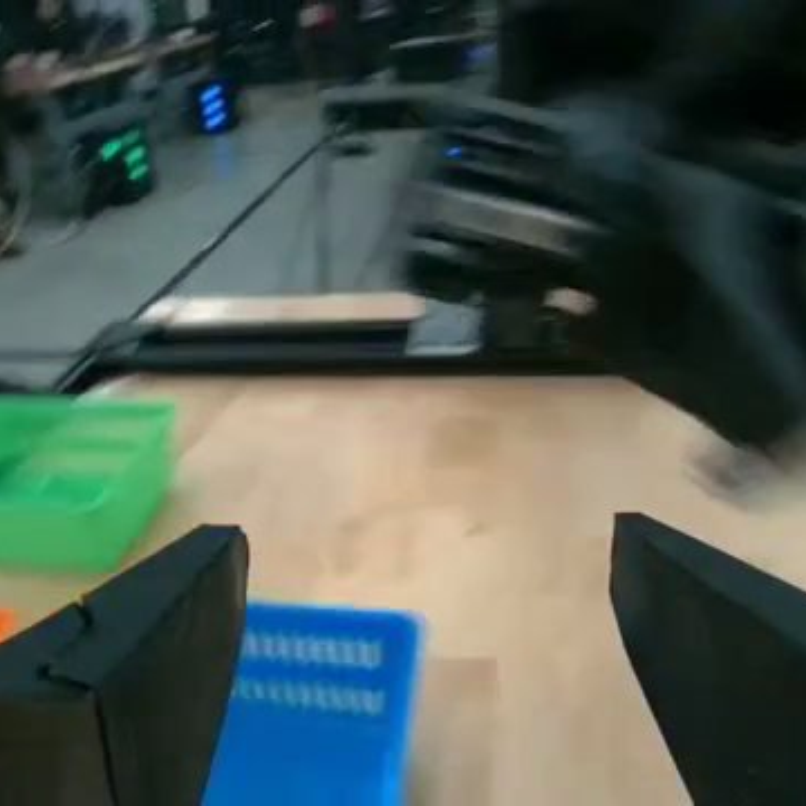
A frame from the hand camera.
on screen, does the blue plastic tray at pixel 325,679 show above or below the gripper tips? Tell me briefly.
The blue plastic tray at pixel 325,679 appears below the gripper tips in the picture.
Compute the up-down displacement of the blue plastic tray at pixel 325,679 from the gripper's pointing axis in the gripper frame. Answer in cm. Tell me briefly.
15.8 cm down in the wrist view.
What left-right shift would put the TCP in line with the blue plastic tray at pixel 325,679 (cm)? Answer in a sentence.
That's 2.5 cm left.
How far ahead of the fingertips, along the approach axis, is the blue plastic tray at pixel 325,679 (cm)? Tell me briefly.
About 15.5 cm, forward only.
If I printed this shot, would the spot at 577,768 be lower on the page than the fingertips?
Yes.
